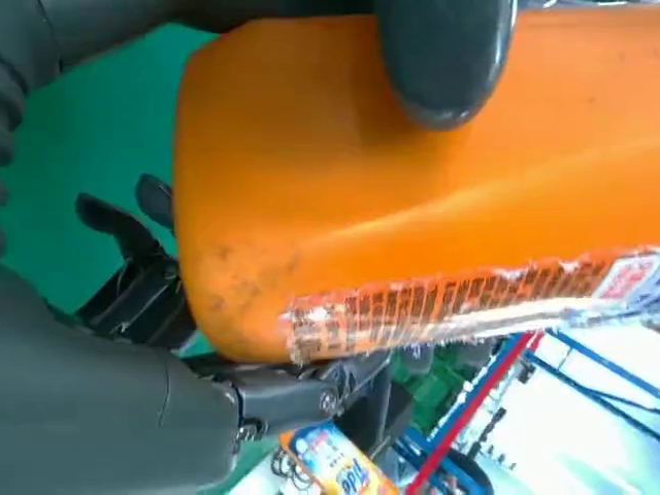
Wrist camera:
In three-dimensional space, how far apart are the surface at <254, 472> and the surface at <175, 65>? Answer in millimetres. Roughly is fine. 751 millimeters
what depth is the surface at <151, 153> at
Answer in millimetres. Roughly is fine. 350 millimeters
what depth is the surface at <317, 462> at
Answer in millimetres. Roughly is fine. 724 millimeters
Which is nearer to us in this shot, the surface at <254, 472> or the surface at <119, 170>? The surface at <119, 170>
which of the surface at <89, 73> and the surface at <158, 113> does the camera see from farther away The surface at <158, 113>
